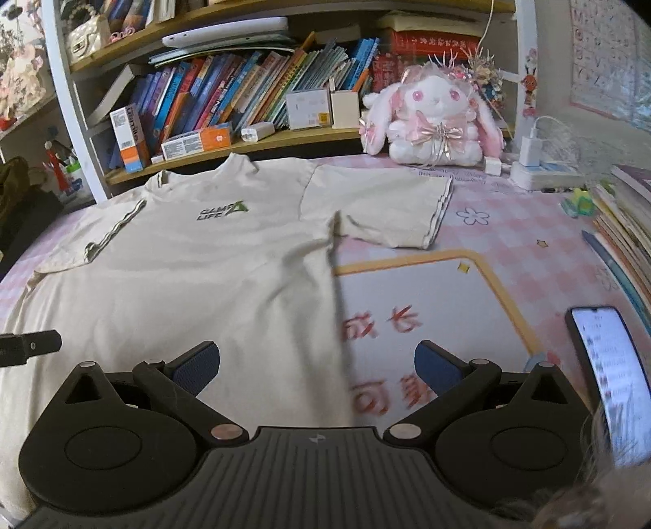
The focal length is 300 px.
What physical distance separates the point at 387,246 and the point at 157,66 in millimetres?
555

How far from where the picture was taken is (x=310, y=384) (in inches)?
7.65

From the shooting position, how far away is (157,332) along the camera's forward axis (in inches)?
9.75

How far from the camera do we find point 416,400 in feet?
0.598

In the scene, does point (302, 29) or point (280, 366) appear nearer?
point (280, 366)

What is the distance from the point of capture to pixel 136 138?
1.679ft

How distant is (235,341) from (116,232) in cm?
34.6

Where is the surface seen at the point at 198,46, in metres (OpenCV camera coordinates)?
(-0.218, -0.420, 0.423)

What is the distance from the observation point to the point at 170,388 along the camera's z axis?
72mm

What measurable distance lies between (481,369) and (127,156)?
68.2cm

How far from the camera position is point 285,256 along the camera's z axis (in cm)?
29.3

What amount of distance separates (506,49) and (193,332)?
73.2 centimetres

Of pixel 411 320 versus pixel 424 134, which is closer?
pixel 411 320

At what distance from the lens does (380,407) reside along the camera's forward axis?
0.601 feet

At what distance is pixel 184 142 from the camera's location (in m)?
0.534

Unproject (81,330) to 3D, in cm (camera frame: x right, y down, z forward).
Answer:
(-25.7, 6.5, 25.8)

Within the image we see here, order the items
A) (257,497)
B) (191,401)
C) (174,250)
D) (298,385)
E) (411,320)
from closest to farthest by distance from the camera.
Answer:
(257,497)
(191,401)
(298,385)
(411,320)
(174,250)

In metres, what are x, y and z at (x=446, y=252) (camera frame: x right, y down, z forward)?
(0.136, -0.019, 0.293)

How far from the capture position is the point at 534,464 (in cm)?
3.8

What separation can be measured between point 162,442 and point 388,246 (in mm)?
286

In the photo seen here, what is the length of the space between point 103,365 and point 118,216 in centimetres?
33.7

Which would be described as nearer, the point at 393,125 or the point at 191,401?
the point at 191,401

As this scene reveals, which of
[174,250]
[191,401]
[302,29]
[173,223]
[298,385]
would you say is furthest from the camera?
[302,29]
